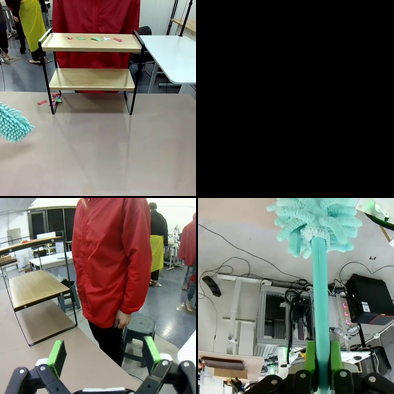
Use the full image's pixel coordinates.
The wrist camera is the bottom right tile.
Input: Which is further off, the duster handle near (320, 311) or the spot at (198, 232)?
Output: spot at (198, 232)
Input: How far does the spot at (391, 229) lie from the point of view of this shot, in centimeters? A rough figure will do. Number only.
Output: 52
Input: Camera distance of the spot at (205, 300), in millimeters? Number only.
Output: 2306
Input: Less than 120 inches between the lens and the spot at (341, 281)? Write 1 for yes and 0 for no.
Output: 1
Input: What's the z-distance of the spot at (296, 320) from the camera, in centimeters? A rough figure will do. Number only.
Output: 201
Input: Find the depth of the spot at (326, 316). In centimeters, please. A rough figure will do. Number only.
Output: 12
